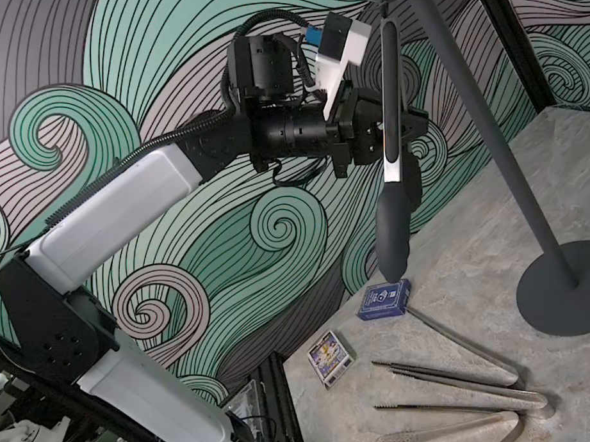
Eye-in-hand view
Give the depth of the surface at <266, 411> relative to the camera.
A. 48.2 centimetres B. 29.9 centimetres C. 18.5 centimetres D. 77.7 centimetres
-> D.
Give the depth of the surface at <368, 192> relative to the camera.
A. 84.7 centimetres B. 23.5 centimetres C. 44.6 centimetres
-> A.
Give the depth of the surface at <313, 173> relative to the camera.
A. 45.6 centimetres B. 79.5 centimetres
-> B.
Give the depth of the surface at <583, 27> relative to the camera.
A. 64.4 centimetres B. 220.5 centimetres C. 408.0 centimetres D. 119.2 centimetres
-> A.
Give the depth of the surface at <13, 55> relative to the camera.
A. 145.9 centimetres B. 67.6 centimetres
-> B.
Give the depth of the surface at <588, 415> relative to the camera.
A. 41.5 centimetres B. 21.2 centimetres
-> A.
